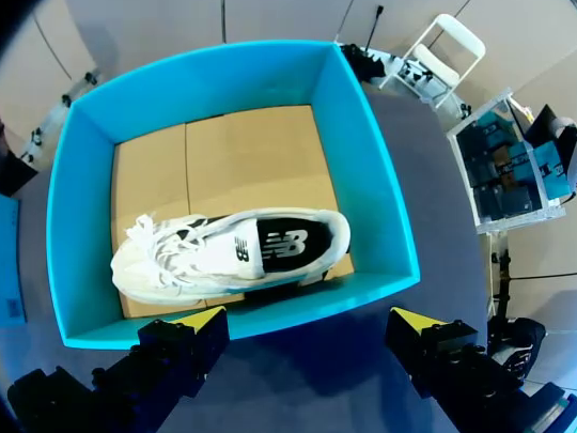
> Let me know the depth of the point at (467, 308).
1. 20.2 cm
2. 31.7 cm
2
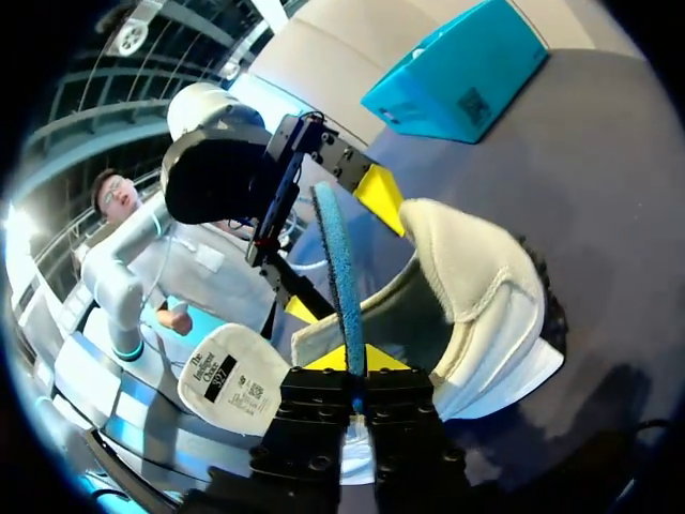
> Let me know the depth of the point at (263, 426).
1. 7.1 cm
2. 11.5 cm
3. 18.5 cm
2
